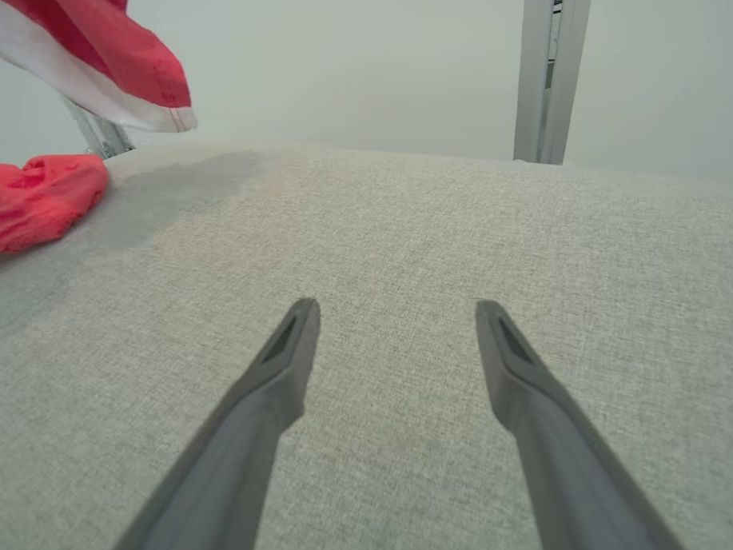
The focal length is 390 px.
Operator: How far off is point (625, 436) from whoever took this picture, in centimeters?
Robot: 13.4 centimeters
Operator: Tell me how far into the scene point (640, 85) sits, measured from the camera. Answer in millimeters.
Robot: 480 millimeters
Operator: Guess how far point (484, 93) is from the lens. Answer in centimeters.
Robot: 57.6 centimeters
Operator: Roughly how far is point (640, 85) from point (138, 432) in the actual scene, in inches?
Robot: 24.5 inches
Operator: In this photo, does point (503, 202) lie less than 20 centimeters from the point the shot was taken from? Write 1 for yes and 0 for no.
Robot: 0
